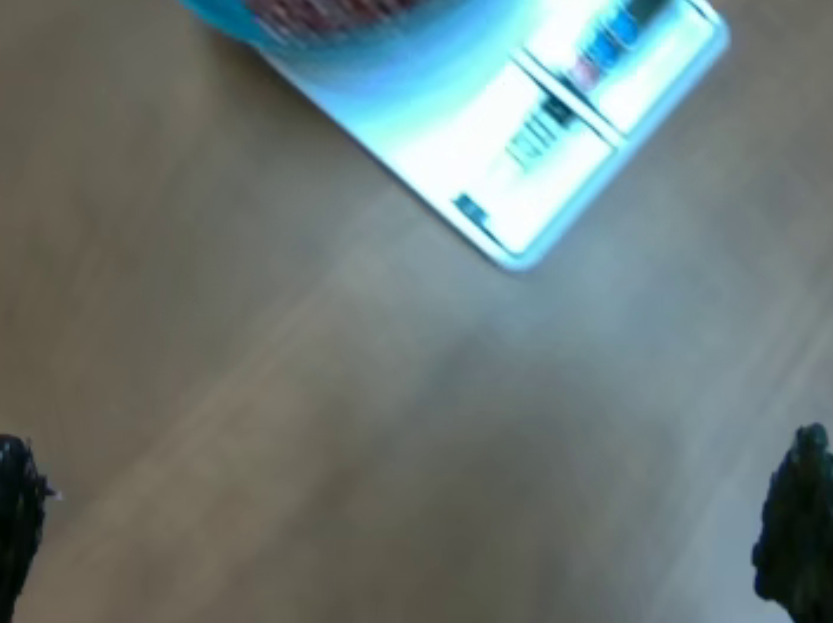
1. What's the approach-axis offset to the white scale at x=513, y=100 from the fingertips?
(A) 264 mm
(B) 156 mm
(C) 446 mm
(A)
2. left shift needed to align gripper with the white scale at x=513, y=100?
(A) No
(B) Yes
(A)
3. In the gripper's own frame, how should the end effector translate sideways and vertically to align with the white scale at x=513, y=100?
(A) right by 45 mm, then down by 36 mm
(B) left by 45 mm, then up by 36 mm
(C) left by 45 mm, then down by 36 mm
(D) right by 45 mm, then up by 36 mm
(A)
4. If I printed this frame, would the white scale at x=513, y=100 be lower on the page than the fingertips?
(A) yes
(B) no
(B)
